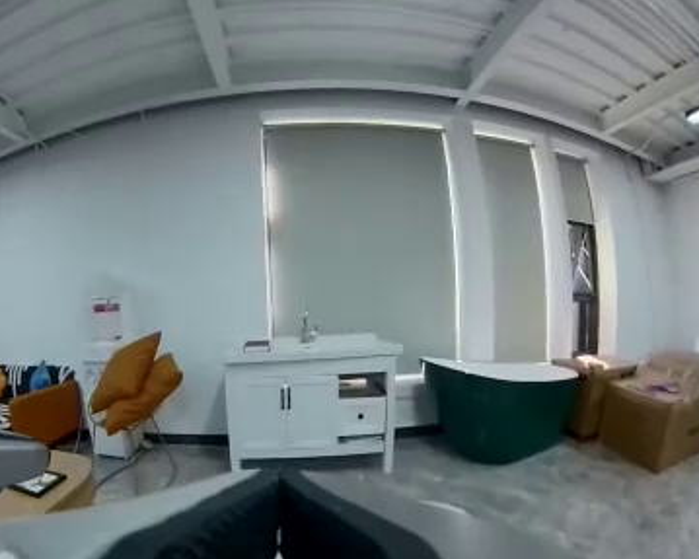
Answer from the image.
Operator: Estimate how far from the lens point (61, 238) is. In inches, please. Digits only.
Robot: 65
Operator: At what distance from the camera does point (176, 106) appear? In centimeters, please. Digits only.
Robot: 193
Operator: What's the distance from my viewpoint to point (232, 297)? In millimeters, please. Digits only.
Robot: 1896
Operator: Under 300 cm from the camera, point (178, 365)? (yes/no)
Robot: Yes.
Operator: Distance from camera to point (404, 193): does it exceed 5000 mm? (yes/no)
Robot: No.
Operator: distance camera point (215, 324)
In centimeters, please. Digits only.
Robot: 185
